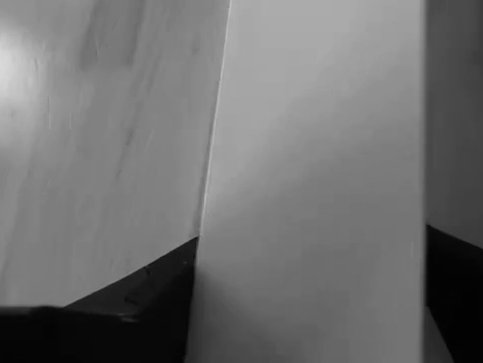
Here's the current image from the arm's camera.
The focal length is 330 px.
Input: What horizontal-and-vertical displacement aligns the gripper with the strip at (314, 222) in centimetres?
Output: Approximately 0 centimeters left and 2 centimeters up.
